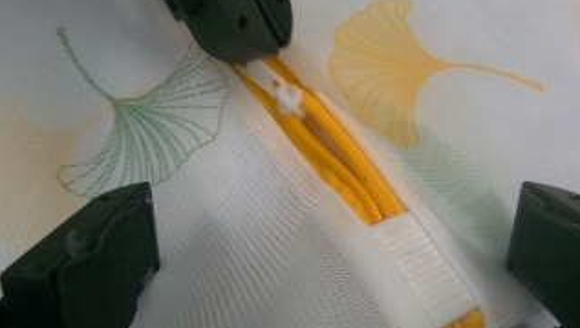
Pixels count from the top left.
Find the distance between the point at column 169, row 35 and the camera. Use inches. 5.2 in
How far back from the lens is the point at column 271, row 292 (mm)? 84 mm
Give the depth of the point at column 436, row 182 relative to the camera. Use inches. 4.2 in
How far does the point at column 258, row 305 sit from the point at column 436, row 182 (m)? 0.058 m
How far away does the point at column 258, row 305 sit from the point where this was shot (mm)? 84 mm
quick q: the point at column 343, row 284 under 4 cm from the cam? No
